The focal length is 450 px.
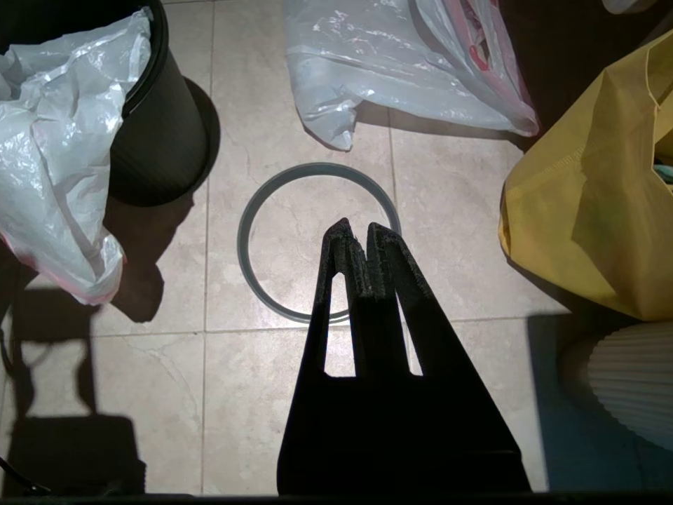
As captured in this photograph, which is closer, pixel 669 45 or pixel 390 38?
pixel 669 45

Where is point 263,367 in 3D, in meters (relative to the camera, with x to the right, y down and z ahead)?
(-0.106, 0.167, 0.649)

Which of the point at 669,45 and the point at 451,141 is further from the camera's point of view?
the point at 451,141

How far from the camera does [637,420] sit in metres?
0.471

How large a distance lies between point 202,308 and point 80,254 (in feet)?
0.787

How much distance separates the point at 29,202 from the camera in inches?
16.85

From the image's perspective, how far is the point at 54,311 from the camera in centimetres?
67.7

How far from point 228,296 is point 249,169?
205mm

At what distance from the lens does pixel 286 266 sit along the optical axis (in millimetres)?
682

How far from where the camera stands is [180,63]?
762mm

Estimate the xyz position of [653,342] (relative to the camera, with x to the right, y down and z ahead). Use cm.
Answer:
(33.1, 9.4, 46.6)

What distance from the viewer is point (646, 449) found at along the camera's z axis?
609mm

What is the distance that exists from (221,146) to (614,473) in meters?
0.744

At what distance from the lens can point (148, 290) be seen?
0.681 m

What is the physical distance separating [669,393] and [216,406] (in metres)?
0.538

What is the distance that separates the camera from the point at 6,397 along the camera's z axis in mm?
649

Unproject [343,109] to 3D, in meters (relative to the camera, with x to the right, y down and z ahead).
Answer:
(0.011, -0.216, 0.676)

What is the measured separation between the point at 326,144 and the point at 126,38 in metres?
0.316

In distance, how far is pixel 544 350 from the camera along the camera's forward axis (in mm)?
645

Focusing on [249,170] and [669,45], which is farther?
[249,170]

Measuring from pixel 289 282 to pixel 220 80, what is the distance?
0.366 meters
